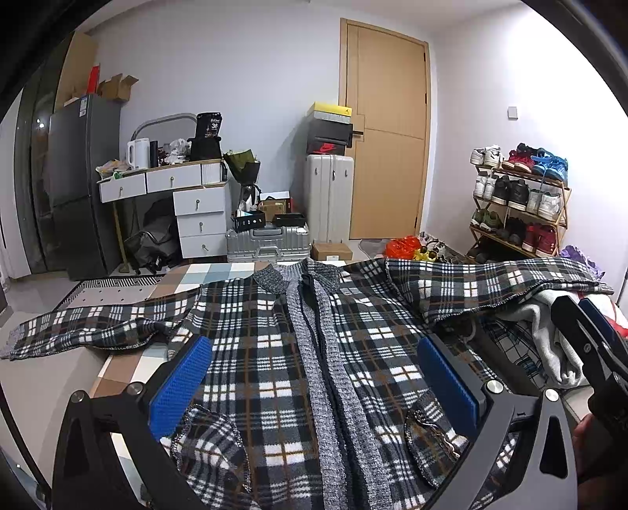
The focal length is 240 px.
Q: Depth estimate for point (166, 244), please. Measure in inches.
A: Roughly 54.2 inches from the viewpoint.
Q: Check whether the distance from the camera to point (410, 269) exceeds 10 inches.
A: yep
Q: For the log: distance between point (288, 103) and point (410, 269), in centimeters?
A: They're about 160.0 centimeters apart.
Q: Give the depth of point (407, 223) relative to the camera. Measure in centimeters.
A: 210.0 centimeters, roughly.
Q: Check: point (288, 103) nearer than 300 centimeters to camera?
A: yep
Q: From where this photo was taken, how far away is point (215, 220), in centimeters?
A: Somewhere near 132.2 centimeters.
